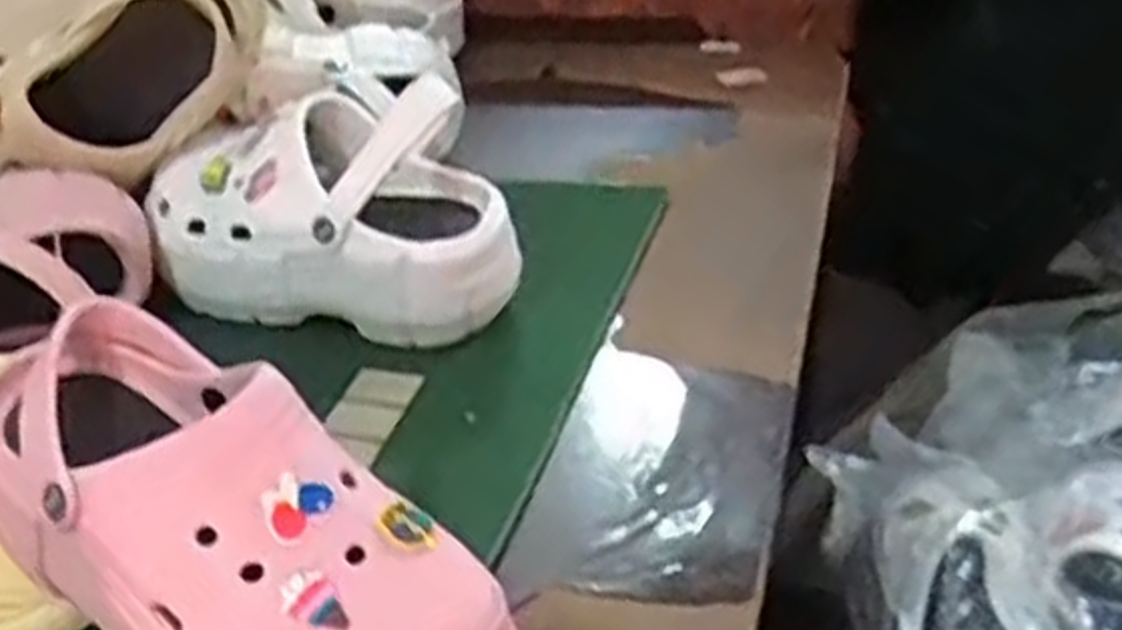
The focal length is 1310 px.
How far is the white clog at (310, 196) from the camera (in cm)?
78.7
